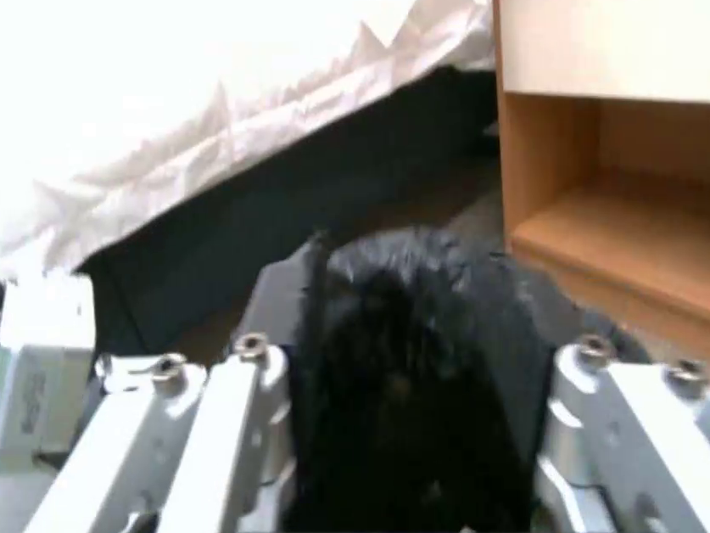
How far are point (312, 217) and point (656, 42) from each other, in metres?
Around 0.504 metres.
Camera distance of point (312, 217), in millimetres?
Maybe 697 millimetres.
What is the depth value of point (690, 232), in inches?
That's 25.3 inches.
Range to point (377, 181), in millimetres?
The depth is 754 millimetres.
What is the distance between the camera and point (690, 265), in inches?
Around 23.2 inches.
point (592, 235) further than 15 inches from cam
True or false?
true
